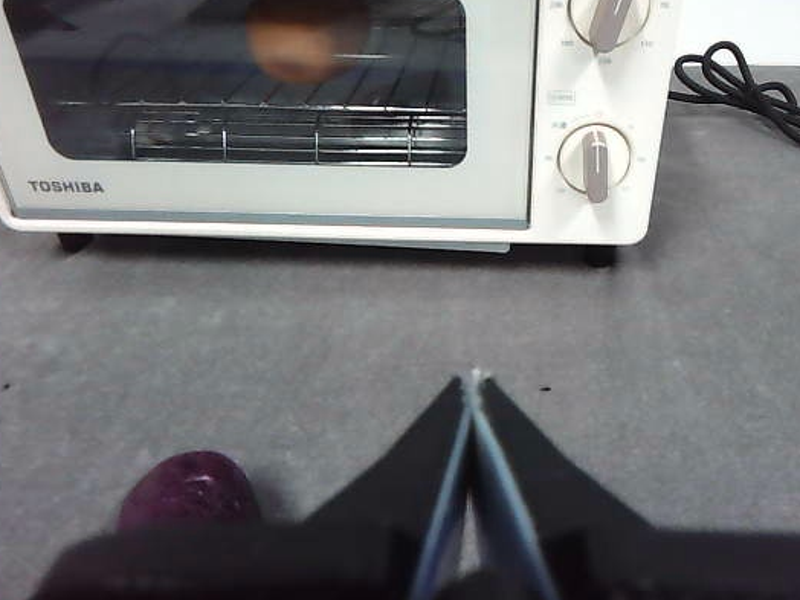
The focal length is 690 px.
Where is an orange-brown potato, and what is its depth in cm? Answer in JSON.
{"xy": [301, 31], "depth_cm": 32.5}
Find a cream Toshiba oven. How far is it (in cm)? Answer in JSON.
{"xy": [335, 69], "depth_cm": 33.4}
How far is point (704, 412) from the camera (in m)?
0.306
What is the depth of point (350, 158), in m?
0.359
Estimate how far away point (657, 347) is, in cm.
34.5
